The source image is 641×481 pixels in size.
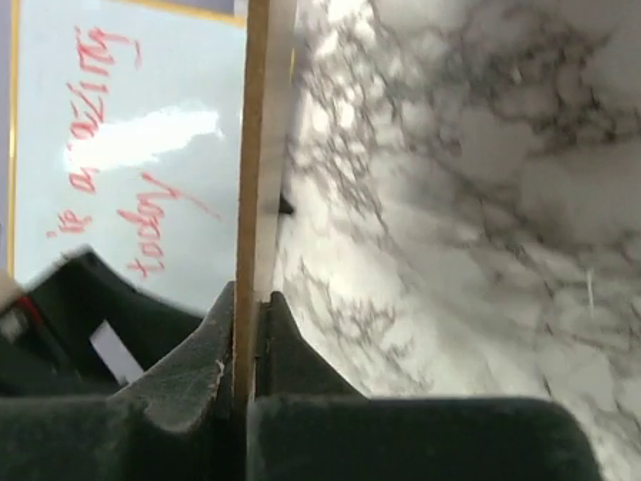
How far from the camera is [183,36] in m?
0.504

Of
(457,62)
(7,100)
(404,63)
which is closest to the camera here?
(457,62)

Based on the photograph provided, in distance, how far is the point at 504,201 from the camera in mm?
321

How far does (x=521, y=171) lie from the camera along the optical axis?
310 millimetres

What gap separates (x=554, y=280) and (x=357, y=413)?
0.937ft

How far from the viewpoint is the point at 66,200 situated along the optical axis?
57.9 cm

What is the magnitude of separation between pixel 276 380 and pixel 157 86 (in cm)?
49.2

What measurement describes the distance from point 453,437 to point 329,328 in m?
0.464

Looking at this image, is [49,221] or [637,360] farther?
[49,221]

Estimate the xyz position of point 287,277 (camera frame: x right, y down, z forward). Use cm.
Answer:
(-3.3, 3.7, 56.3)

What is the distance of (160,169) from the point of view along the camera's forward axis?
554mm

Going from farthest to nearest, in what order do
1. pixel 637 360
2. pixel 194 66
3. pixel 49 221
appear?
pixel 49 221 → pixel 194 66 → pixel 637 360

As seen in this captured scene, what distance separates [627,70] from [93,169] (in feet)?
1.580

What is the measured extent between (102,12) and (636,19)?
440 mm

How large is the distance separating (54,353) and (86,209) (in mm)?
298

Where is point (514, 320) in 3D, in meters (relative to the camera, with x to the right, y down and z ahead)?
(0.107, 0.044, 0.317)

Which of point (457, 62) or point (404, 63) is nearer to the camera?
point (457, 62)

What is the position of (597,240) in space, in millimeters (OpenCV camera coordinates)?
(131, 0, 272)

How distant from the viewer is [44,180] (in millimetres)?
574

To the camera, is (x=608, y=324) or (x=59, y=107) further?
(x=59, y=107)

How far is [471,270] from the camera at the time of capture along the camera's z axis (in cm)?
34.4

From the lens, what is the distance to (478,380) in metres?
0.340

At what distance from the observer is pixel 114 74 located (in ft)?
1.719
